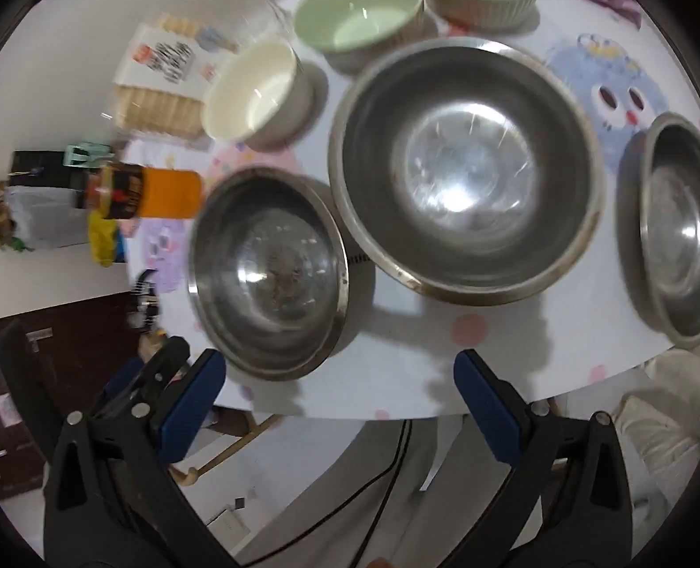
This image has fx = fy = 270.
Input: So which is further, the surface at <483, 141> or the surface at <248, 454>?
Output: The surface at <248, 454> is the farther one.
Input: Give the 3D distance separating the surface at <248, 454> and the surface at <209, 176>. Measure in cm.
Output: 180.6 cm
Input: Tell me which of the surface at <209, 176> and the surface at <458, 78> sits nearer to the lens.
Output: The surface at <458, 78>, I think.
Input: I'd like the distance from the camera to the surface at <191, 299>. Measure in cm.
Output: Roughly 25.4 cm from the viewpoint.
